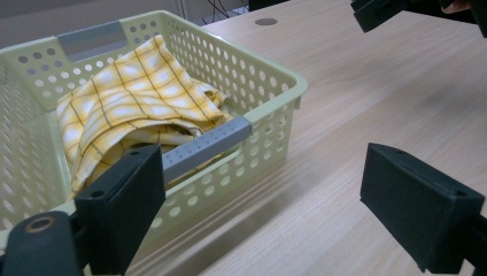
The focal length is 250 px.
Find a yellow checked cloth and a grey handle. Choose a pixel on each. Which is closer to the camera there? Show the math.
Yellow checked cloth: at (140, 105), depth ≈ 22.8 cm
Grey handle: at (182, 159), depth ≈ 13.9 cm
Compare the depths: 13.9 < 22.8
Closer to the camera: grey handle
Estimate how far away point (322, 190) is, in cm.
21.6
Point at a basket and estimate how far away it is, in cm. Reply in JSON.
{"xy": [49, 64], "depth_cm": 31.3}
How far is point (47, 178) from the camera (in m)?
0.211
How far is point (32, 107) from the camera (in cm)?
28.8
